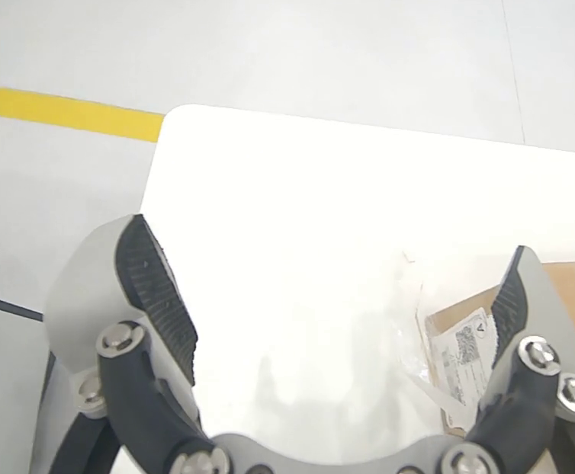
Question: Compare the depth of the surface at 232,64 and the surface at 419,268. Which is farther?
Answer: surface at 232,64

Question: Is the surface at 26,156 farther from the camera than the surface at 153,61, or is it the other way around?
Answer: surface at 153,61

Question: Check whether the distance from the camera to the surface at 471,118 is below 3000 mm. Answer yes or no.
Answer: yes

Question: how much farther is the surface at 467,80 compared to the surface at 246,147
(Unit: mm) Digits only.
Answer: 887

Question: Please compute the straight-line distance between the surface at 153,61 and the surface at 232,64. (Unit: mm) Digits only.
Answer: 244

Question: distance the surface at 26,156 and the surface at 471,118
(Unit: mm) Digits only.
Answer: 1380

